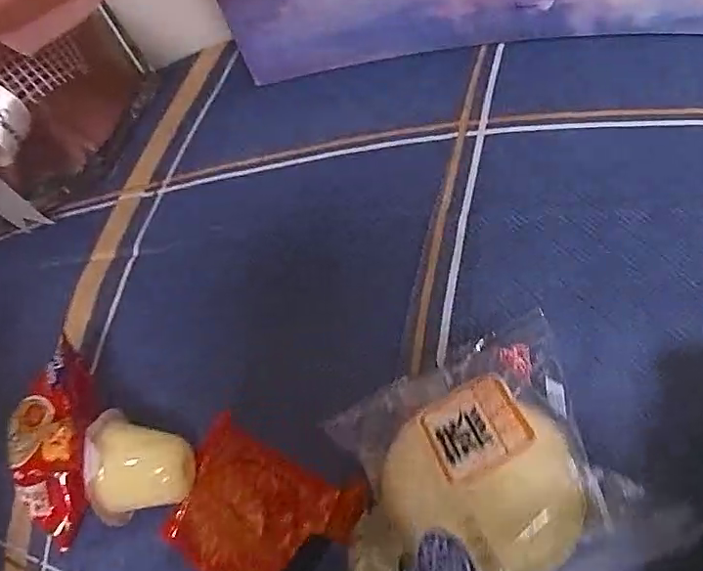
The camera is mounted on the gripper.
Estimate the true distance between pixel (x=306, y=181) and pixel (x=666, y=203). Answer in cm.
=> 17.3 cm
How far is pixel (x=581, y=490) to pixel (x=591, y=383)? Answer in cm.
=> 6.0 cm
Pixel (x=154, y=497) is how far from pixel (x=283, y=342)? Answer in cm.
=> 8.4 cm
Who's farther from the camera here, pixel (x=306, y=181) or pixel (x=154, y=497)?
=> Pixel (x=306, y=181)
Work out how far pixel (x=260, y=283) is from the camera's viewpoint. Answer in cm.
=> 28.0 cm
